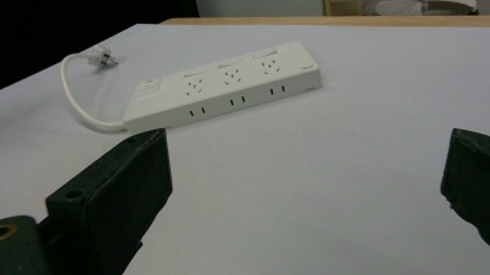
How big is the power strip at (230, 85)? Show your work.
Actual size ≈ 20.8 cm
Edges: (125, 113), (314, 63)
Size in the image = √((314 - 125)² + (113 - 63)²) = 196 px
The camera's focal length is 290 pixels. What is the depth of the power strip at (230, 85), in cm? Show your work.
Depth = focal length × actual size / size in the image = 290 × 20.8 / 196 = 30.8 cm
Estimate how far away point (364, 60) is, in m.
0.347
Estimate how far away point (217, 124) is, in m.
0.296
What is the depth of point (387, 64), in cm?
33.0
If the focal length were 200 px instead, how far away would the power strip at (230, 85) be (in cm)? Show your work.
Depth = focal length × actual size / size in the image = 200 × 20.8 / 196 = 21.2 cm
